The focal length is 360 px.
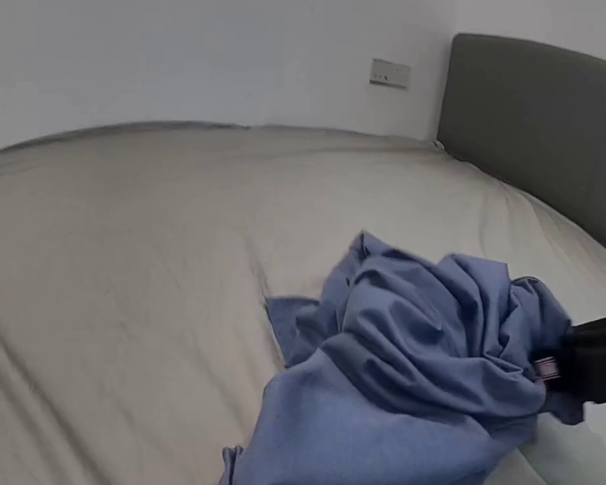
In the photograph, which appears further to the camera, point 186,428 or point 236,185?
point 236,185

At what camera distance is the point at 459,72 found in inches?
52.19

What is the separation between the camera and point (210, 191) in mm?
623

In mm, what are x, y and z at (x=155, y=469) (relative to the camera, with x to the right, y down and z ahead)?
(-92, 140, 185)

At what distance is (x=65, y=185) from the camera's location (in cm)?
63.7

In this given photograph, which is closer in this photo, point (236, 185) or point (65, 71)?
point (236, 185)

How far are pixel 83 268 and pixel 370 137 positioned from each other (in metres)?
1.17

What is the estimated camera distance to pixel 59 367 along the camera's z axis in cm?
24.3

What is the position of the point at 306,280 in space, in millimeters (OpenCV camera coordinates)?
(4, 42, 406)

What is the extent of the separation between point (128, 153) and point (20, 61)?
1.984ft

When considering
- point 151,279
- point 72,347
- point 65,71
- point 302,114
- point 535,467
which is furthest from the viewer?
point 302,114

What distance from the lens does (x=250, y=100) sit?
1256mm

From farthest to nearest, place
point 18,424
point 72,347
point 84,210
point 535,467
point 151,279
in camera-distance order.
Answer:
point 84,210 > point 151,279 > point 72,347 > point 535,467 > point 18,424

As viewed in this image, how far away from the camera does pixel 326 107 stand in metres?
1.36

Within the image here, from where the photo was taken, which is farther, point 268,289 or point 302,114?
point 302,114

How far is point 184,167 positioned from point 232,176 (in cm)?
12.5

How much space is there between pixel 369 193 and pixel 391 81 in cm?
90.8

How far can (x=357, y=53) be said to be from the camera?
4.260ft

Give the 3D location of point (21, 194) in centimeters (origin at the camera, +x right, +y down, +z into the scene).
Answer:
(-55.4, -13.5, 59.8)

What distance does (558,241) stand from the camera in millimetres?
731

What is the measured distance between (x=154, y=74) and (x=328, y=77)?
0.61m

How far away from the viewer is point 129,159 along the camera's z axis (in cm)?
80.3

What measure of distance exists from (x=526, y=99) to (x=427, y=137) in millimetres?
546
